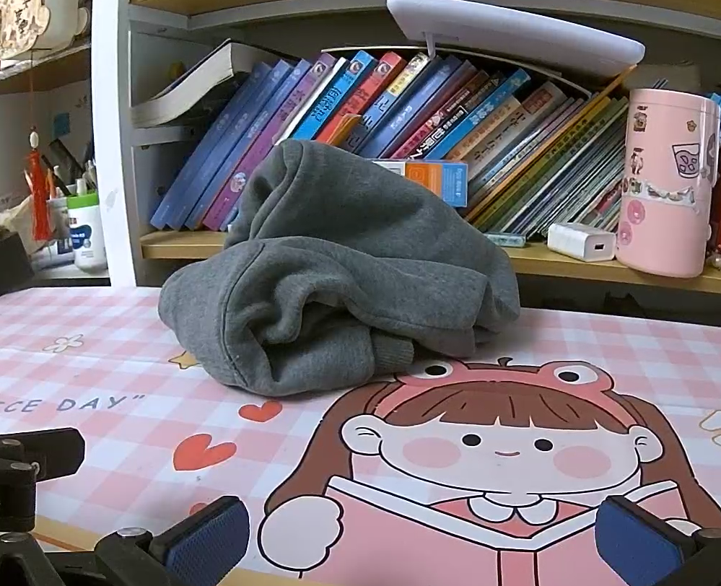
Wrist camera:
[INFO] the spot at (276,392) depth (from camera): 11.9 in
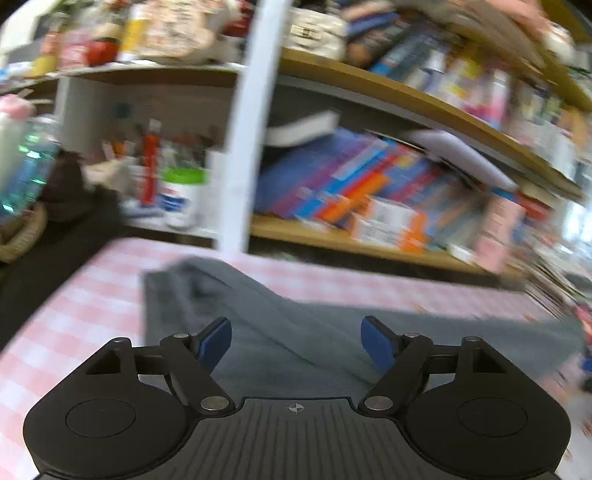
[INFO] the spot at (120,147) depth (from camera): 21.0 in
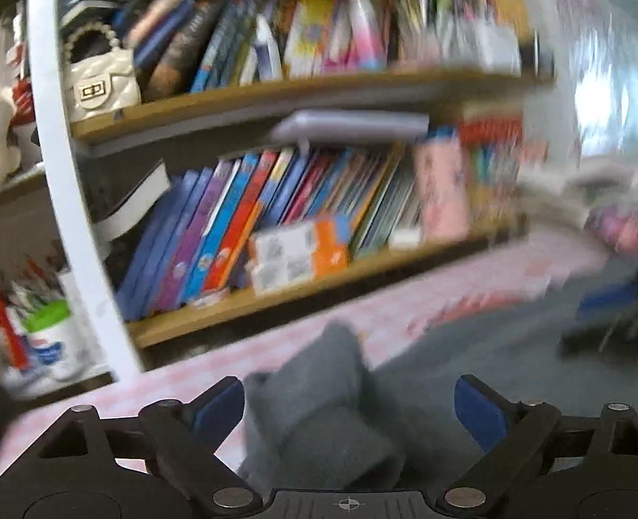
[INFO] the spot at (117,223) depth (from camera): 18.7 in
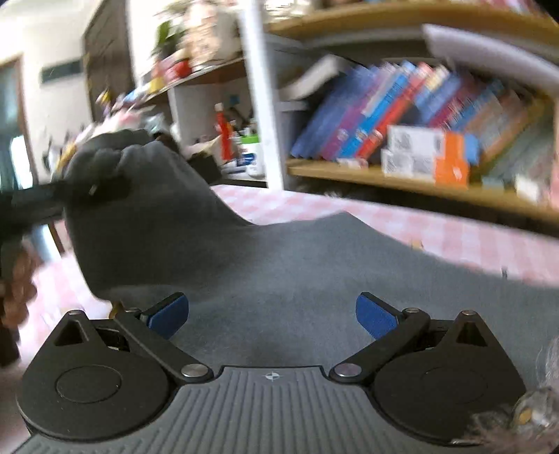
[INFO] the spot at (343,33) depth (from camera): 15.4 in
